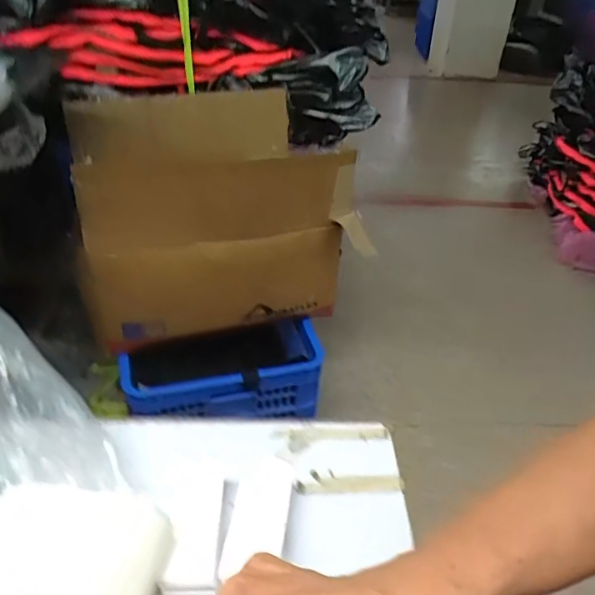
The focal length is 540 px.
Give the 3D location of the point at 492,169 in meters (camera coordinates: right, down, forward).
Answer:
(0.952, -0.626, 2.637)

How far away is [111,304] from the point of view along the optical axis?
102.5 centimetres

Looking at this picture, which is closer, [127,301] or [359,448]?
[359,448]

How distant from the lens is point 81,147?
1.11 meters

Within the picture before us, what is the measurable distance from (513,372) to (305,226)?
1.12m

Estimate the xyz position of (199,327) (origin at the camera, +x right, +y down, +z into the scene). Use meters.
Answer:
(-0.202, 0.063, 1.109)

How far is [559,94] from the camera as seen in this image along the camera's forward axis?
243.1 cm

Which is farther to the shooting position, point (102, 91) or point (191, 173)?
point (102, 91)

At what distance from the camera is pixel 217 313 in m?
1.10

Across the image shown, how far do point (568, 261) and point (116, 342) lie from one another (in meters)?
1.67

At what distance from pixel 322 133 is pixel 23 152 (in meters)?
0.79

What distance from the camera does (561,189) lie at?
2230 mm

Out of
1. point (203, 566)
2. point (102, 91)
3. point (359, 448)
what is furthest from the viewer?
point (102, 91)

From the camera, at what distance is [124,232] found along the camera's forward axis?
959 millimetres

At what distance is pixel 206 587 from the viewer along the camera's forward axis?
0.32 metres

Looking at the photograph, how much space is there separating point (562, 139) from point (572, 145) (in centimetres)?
8.5

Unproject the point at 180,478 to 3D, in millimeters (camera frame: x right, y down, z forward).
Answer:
(-81, 126, 373)

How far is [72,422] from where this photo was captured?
1.142ft

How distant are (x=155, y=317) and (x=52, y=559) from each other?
82.2 cm

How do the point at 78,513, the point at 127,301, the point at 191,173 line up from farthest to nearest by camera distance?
the point at 127,301, the point at 191,173, the point at 78,513

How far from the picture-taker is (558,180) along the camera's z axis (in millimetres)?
2248

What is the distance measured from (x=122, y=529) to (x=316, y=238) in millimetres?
852

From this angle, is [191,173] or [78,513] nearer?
[78,513]
